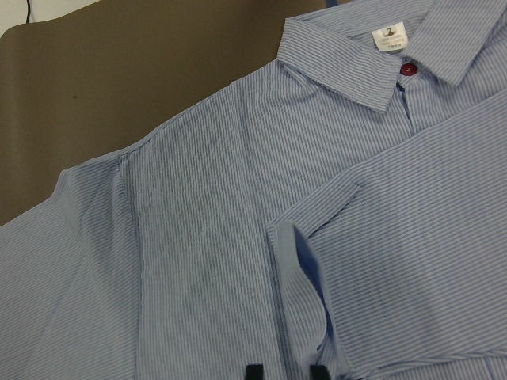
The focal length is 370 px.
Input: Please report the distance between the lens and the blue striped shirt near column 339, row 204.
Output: Around 28.0 centimeters
